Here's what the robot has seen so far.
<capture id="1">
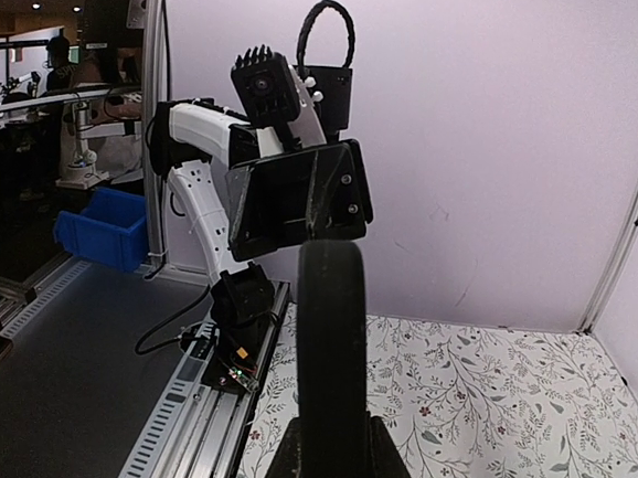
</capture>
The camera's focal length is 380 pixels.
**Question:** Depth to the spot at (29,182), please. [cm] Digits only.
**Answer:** 293.8

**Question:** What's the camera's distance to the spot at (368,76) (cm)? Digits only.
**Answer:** 60.4

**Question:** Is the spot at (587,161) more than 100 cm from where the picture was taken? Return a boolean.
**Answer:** False

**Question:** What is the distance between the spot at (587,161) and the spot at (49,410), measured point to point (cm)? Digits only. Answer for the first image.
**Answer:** 102.9

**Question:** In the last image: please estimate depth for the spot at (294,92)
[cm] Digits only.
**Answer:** 23.2

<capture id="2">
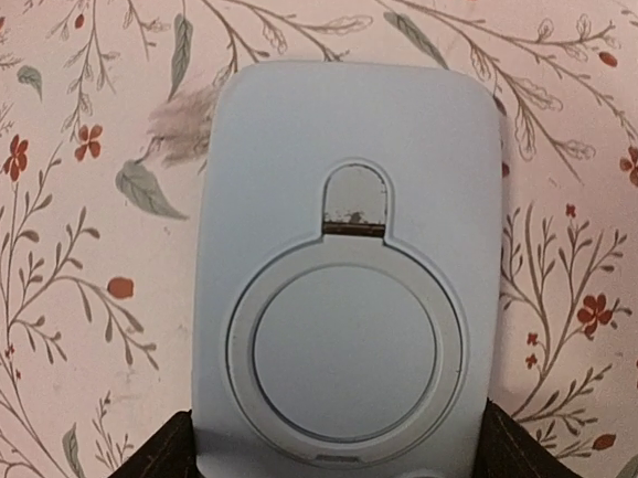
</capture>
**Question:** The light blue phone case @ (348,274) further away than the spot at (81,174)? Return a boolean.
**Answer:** False

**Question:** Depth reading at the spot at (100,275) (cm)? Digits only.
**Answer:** 11.2

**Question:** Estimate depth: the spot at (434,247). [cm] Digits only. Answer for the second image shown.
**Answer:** 8.3

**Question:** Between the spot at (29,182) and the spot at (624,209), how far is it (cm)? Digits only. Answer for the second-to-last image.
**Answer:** 424.9

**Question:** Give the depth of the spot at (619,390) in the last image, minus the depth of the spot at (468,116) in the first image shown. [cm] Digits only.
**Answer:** -52.2

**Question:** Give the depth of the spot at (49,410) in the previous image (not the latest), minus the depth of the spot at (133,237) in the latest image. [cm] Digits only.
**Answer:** 29.9

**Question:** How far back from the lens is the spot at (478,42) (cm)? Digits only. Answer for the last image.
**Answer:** 9.9

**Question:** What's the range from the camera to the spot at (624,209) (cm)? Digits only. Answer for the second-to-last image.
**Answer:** 63.0

